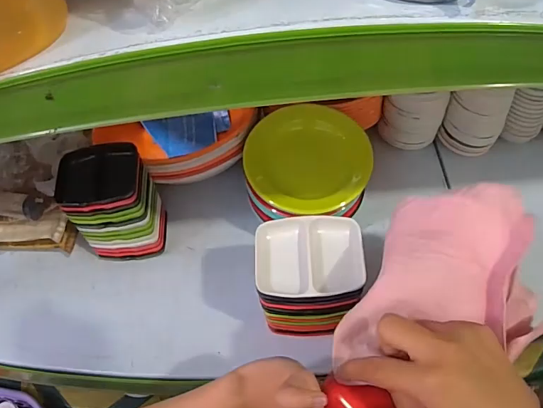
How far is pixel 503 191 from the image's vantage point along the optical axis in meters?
0.346

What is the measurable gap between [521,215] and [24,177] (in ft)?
1.777

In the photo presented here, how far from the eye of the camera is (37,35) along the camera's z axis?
0.238 meters

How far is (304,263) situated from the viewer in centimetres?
39.2

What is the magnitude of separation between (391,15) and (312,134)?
10.49 inches

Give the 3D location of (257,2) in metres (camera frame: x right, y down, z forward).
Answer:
(-0.008, -0.119, 0.241)

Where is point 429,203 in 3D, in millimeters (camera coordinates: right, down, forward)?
(128, 0, 340)

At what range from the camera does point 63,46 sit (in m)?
0.238

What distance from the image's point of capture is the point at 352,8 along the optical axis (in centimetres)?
22.9

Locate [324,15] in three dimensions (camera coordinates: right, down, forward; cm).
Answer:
(3.0, -10.4, 22.6)

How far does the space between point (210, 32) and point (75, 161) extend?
1.001 feet

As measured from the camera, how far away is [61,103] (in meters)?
0.240

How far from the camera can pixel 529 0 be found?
229 millimetres

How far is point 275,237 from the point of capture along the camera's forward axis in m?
0.410

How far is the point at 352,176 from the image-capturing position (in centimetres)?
48.6

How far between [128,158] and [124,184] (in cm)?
3.2
